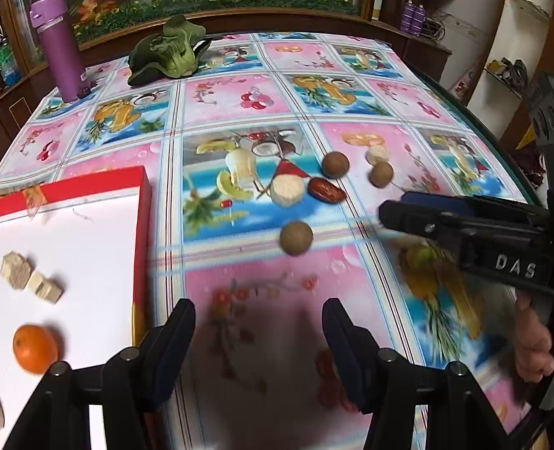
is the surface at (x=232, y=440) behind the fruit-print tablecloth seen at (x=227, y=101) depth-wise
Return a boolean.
False
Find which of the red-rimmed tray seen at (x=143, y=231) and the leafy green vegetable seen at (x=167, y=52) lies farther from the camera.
The leafy green vegetable.
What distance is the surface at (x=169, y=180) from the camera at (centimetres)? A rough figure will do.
Around 20 cm.
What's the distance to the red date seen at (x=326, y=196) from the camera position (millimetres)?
Around 191 mm.
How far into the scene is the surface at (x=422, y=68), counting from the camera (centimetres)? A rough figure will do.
Around 112 cm.
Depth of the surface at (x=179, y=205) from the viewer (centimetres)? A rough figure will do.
Around 19 cm.
